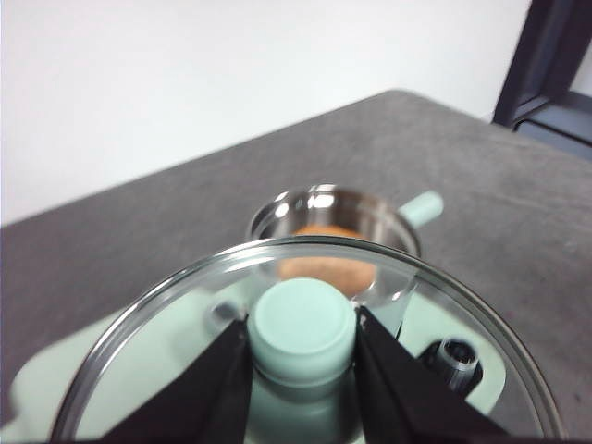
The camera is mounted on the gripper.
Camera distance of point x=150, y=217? 60 cm
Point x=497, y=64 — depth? 135 cm
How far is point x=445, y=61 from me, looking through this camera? 113 cm
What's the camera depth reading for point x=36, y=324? 45 cm
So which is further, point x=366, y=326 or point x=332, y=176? point x=332, y=176
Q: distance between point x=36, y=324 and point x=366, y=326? 47 cm
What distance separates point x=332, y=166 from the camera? 74 cm
